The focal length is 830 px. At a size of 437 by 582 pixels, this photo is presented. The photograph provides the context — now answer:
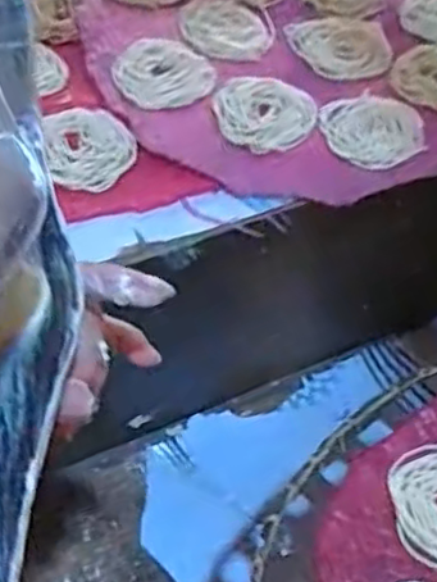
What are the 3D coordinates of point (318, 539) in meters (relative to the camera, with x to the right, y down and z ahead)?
(0.055, 0.137, 0.453)

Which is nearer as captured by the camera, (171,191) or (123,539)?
(171,191)

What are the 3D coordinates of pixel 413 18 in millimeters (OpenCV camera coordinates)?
(157, -218, 691)

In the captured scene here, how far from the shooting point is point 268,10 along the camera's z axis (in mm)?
674

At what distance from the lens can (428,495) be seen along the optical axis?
0.472 m

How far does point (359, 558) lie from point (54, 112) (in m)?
0.366

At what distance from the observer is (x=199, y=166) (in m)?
0.573

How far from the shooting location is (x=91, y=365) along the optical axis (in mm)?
333

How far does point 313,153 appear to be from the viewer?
589 millimetres

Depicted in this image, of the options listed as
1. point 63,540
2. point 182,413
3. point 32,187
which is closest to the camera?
point 32,187

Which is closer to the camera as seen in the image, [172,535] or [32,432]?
[32,432]

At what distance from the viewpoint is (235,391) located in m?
0.751

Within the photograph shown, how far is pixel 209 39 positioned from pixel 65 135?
144 millimetres

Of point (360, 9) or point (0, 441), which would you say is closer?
point (0, 441)

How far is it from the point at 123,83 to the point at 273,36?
131mm

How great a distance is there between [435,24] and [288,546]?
44.6 centimetres

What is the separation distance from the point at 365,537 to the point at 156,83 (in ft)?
1.126

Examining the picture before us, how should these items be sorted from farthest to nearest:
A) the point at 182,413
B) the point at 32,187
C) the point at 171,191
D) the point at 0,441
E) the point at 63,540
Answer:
the point at 182,413, the point at 63,540, the point at 171,191, the point at 0,441, the point at 32,187

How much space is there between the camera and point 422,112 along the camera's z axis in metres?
0.622

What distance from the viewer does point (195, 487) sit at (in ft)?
2.279

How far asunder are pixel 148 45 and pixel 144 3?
0.058 meters

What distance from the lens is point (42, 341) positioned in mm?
291

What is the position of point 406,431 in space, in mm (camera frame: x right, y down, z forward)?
(115, 85, 503)
